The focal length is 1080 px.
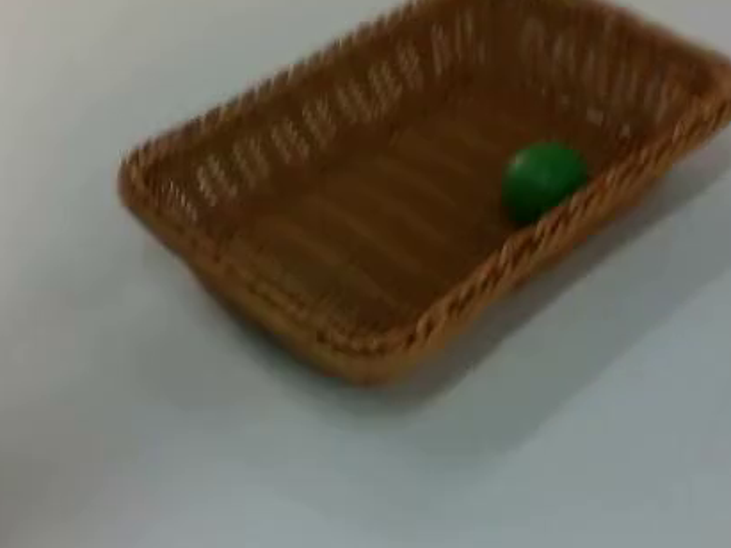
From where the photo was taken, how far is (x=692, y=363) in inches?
20.29

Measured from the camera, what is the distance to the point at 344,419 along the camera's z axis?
49.4 cm

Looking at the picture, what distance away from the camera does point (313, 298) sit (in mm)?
543

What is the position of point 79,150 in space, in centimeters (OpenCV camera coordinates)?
(-17.2, -7.5, 65.2)

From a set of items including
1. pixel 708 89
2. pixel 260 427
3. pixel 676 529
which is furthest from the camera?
pixel 708 89

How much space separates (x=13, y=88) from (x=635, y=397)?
44.3cm

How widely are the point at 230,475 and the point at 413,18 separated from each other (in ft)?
0.983

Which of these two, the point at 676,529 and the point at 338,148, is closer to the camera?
the point at 676,529

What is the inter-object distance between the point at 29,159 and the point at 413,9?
9.55 inches

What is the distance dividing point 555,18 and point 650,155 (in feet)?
0.461

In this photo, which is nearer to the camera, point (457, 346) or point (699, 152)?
point (457, 346)

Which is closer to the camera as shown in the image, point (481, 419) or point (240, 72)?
point (481, 419)

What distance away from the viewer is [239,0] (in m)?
0.777

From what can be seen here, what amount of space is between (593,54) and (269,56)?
0.212 meters

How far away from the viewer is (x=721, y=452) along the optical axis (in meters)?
0.478

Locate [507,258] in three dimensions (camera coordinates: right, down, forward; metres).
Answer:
(0.063, -0.007, 0.490)

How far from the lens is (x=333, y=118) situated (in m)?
0.614

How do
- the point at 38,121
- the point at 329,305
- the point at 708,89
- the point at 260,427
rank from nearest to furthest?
the point at 260,427, the point at 329,305, the point at 708,89, the point at 38,121

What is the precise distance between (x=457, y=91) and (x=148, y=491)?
0.325m

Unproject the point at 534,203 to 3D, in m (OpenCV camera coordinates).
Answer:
(0.084, -0.035, 0.549)

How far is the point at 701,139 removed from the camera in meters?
0.550

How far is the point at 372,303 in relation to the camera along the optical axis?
53.9 centimetres

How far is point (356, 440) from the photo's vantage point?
485 mm
